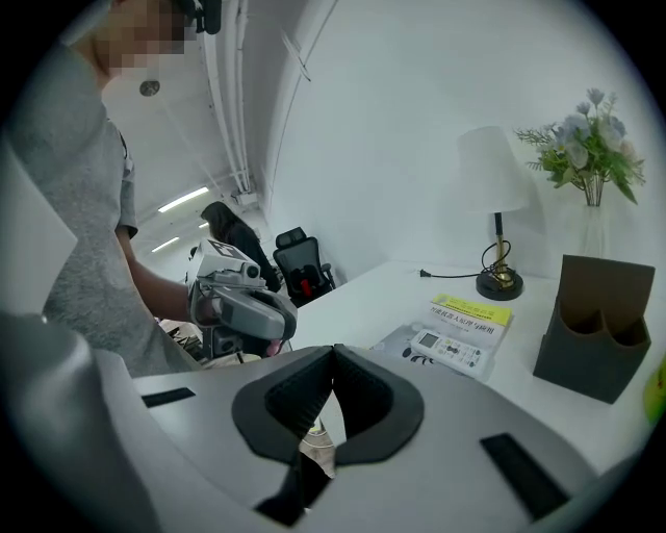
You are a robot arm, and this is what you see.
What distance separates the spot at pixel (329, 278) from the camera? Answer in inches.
Around 56.4 in.
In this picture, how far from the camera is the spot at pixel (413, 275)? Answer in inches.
Around 22.0 in.
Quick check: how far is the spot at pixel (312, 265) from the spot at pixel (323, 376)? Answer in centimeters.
Around 157.9 cm.
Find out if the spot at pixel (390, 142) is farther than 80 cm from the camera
No.
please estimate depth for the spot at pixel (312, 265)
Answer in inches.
Around 64.9 in.
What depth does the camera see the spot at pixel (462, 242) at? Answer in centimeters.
Around 44.4 cm.
